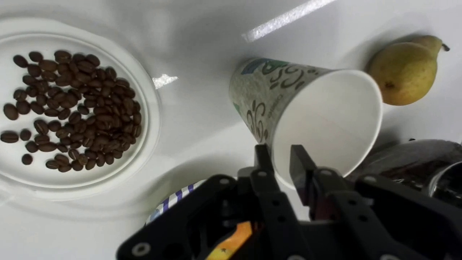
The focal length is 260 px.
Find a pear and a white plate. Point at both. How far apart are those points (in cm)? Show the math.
Pear: pixel (401, 72), depth ≈ 26.1 cm
White plate: pixel (152, 122), depth ≈ 23.5 cm
Offset in the image plane ≈ 24.2 cm
Depth offset = 26.1 - 23.5 = 2.6 cm
Distance = sqrt(offset in the image plane^2 + depth offset^2) = sqrt(24.2^2 + 2.6^2) = 24.3 cm
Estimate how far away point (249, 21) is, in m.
0.235
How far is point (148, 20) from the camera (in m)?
0.208
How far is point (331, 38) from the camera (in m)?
0.271
